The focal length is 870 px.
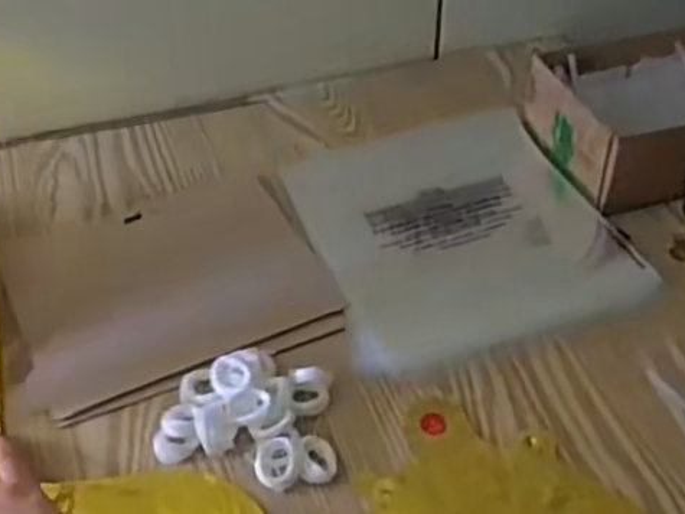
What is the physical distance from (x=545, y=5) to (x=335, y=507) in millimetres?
932

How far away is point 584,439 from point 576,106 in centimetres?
26.2

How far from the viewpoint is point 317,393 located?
21.09 inches

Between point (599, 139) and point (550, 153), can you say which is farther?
point (550, 153)

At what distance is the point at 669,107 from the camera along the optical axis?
726 millimetres

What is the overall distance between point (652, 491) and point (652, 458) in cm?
2.2

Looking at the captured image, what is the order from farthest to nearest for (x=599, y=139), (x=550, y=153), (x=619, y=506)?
(x=550, y=153) → (x=599, y=139) → (x=619, y=506)

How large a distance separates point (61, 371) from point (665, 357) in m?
0.44

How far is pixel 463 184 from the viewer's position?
27.12 inches

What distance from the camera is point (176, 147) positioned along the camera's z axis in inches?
28.42

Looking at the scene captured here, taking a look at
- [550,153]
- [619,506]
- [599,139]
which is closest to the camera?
[619,506]

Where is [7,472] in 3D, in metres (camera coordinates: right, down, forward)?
(-0.187, 0.121, 0.479)

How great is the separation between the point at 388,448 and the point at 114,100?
433mm

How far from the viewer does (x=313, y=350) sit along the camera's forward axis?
1.856 feet

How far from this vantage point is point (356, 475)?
0.50 metres

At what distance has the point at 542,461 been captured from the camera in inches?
19.96

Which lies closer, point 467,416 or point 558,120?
point 467,416

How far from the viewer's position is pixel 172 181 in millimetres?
696

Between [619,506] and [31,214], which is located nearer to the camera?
[619,506]

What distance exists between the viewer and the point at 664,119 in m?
0.73

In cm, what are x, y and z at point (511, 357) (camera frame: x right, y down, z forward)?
(10.8, 6.4, 56.5)

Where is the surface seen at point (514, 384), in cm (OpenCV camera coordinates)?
(10.7, 8.0, 54.9)

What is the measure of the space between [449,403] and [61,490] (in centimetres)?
23.4
